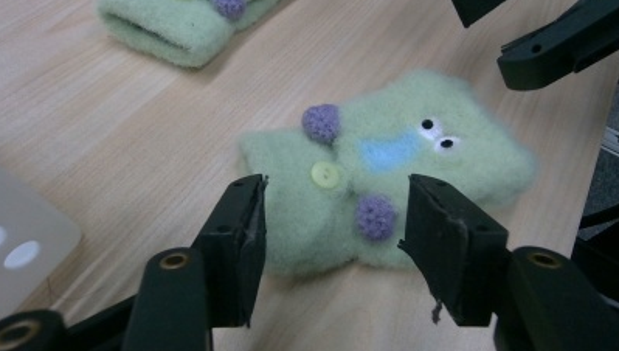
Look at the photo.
What's the distance to the surface at 13,92 from the camera position? Report lengths in centimetres. Digits only.
=> 14.7
Say the depth of the surface at 303,330. Report lengths in centimetres. Digits only.
=> 11.4
depth of the surface at 244,30
Report lengths in centimetres. Digits only.
=> 17.9
Find the depth of the surface at 537,194. Report lengths in centimetres. Digits only.
=> 15.0
